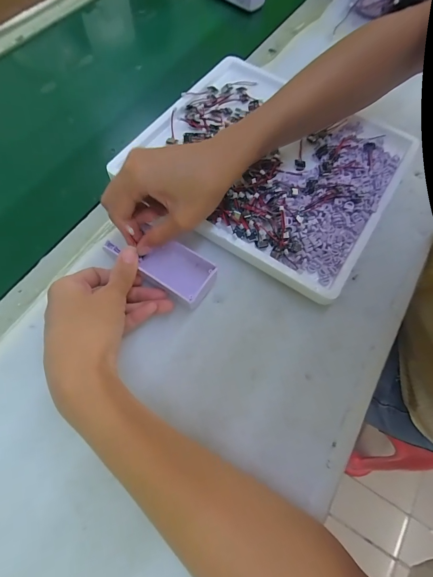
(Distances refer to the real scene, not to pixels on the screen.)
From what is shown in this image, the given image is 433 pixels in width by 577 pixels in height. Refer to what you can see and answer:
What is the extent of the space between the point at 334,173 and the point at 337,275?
0.405ft

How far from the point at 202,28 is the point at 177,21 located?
0.163 ft

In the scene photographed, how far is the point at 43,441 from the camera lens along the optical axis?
0.24 metres

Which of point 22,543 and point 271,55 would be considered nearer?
point 22,543

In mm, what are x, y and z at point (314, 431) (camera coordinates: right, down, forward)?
(79, 116, 248)

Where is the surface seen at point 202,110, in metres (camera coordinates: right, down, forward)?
(-0.017, -0.218, 0.374)

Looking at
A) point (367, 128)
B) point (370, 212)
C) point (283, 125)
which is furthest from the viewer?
point (367, 128)

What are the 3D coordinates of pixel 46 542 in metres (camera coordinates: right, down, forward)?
(-0.117, 0.175, 0.211)

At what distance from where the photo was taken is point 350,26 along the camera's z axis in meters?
0.48

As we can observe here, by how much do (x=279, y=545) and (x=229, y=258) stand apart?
223 mm

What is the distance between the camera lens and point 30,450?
0.23 meters

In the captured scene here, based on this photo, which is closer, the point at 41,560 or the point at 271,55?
the point at 41,560

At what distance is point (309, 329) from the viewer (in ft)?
0.92

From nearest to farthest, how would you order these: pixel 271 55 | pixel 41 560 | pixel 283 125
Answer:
1. pixel 41 560
2. pixel 283 125
3. pixel 271 55

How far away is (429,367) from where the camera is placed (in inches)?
14.56

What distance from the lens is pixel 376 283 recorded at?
0.997ft

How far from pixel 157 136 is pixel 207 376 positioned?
278mm

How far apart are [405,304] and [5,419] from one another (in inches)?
14.45

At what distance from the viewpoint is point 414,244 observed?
327mm

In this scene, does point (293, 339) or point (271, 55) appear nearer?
point (293, 339)

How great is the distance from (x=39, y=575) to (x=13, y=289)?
228 mm

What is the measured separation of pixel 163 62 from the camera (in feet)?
1.56

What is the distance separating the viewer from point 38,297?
0.953 feet
